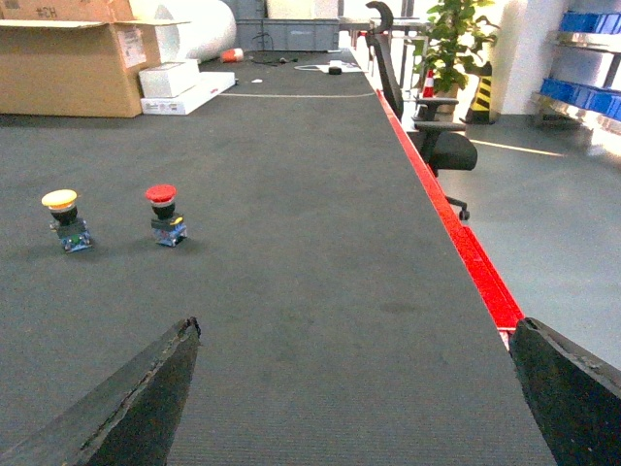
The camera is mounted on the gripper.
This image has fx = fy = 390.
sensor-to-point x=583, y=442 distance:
3.1in
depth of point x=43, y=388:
13.5in
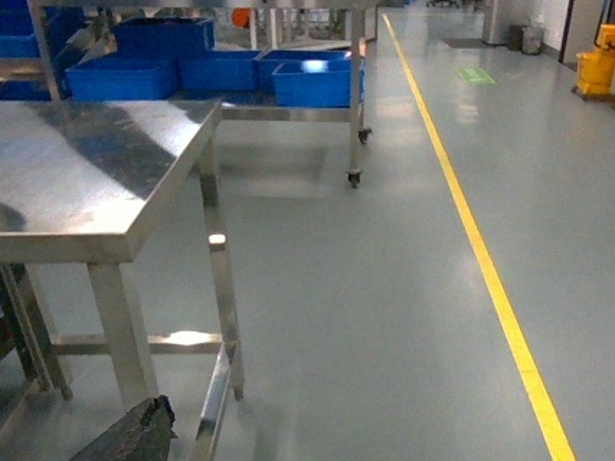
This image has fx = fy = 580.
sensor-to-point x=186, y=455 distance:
54.4in
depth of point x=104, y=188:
31.5in
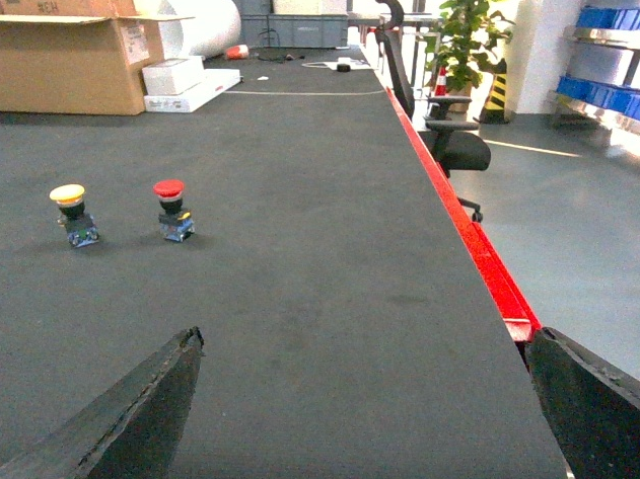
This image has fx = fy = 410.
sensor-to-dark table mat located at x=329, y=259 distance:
20.9in
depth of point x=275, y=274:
19.8in
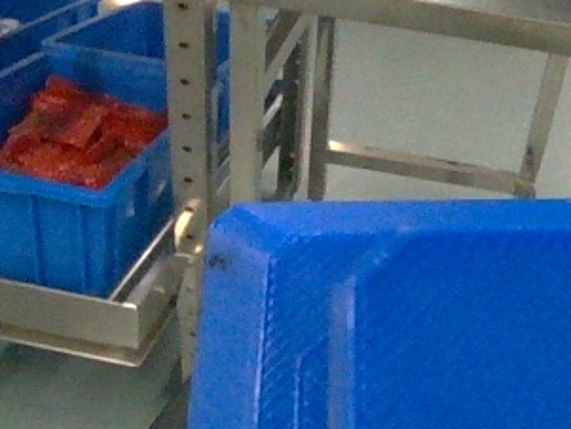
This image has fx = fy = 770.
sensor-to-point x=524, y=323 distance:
2.5in
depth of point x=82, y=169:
48.4in
